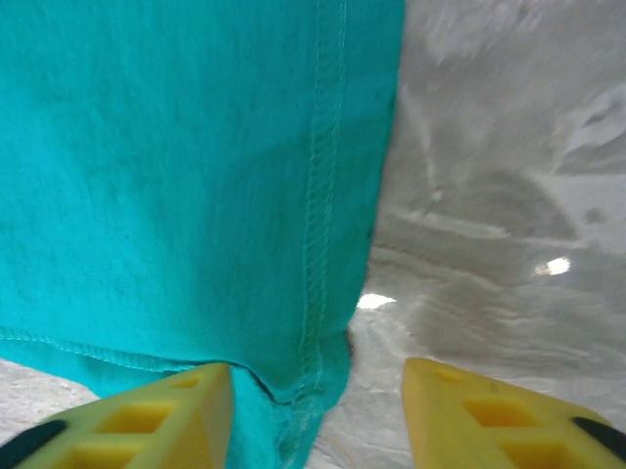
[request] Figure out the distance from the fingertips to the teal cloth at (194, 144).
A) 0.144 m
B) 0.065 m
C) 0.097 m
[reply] B)
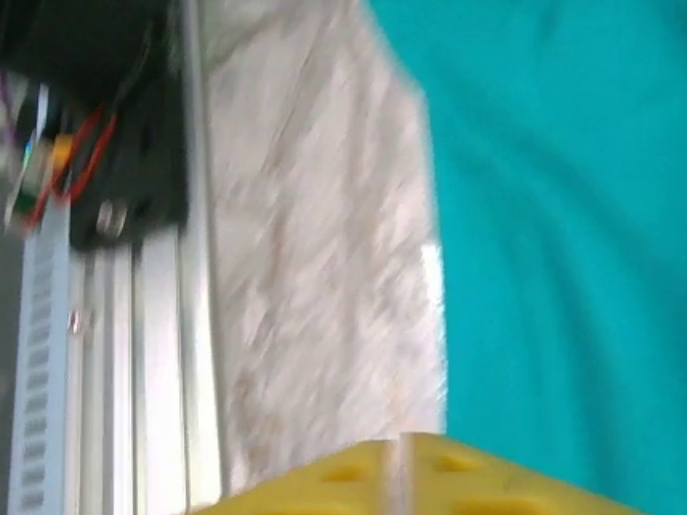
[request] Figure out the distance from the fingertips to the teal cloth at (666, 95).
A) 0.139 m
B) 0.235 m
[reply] A)
